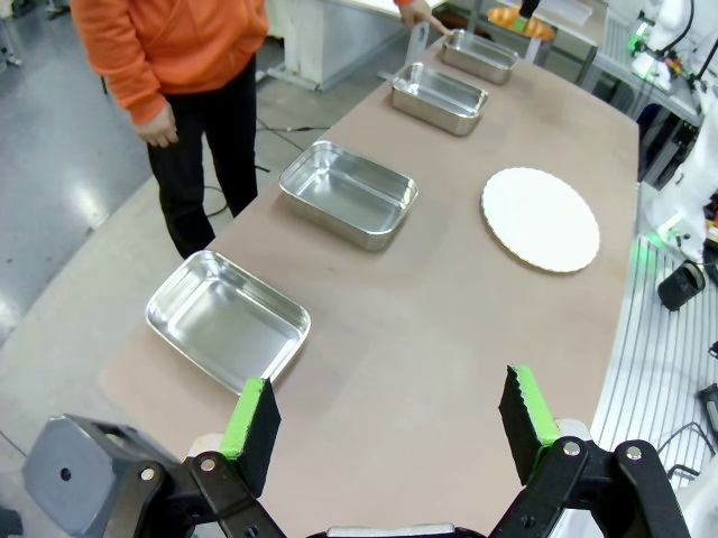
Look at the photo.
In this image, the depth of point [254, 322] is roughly 507 millimetres.
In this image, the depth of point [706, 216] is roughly 778 millimetres.
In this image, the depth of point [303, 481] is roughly 415 millimetres.
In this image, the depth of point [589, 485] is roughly 85 millimetres.
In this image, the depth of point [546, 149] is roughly 756 millimetres.
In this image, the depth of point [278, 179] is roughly 567 millimetres.
